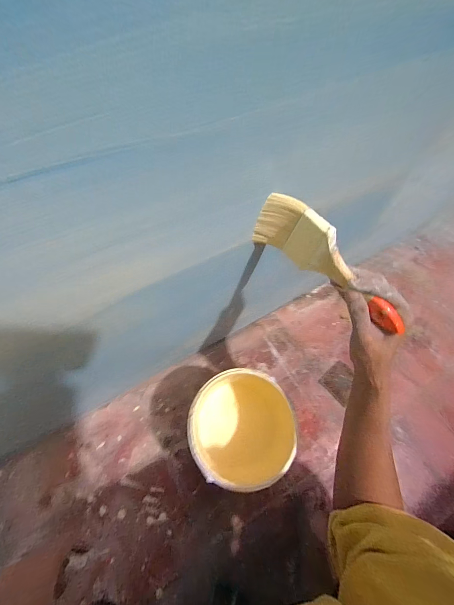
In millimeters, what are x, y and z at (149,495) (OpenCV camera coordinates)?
(-163, 405, 544)

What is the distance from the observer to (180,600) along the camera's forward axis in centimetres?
47.6

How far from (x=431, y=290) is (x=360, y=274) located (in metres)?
0.641

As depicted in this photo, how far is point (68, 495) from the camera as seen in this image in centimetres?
53.8

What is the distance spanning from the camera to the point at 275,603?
1.527ft

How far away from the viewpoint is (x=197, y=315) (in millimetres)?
471

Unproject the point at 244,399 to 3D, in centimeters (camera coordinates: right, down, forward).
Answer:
(4.0, 21.7, 57.7)

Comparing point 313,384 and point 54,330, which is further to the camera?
point 313,384

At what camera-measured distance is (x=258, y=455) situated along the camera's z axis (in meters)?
0.549

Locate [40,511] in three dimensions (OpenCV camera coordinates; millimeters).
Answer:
(-377, 423, 524)

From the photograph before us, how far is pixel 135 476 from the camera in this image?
55.4cm

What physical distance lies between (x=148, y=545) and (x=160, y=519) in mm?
43

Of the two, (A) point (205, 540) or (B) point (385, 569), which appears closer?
(B) point (385, 569)

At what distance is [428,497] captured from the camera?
1.772ft

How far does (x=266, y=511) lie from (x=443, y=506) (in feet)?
1.186

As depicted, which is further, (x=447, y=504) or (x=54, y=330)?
(x=447, y=504)

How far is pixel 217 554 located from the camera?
1.669 feet

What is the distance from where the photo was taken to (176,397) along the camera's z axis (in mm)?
623

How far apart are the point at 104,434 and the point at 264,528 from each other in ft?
1.287

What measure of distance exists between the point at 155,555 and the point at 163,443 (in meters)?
0.192

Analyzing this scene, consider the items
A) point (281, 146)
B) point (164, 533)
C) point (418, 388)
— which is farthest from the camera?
point (418, 388)

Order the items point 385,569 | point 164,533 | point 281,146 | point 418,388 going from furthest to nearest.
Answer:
point 418,388, point 164,533, point 281,146, point 385,569

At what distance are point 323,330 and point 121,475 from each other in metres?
0.584
